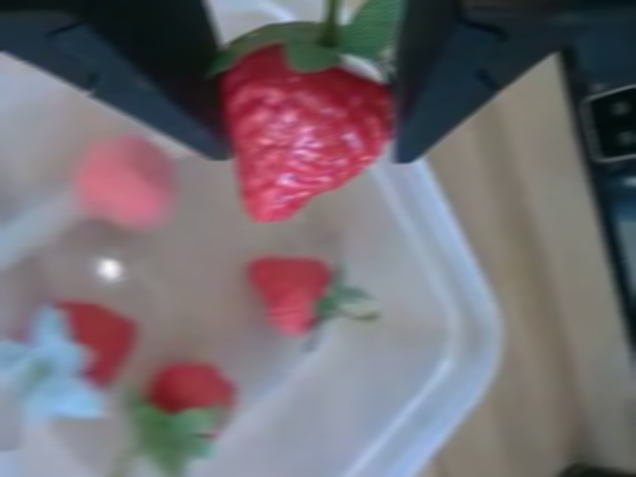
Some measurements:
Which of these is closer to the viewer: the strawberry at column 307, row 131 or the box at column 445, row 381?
strawberry
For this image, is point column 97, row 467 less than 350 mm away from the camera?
Yes.
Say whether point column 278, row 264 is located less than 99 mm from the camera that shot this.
No.
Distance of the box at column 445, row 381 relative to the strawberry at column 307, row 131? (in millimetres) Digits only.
156
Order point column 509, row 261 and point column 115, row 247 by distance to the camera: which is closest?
point column 115, row 247
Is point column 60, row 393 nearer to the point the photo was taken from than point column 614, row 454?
Yes.
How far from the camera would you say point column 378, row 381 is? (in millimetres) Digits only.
242
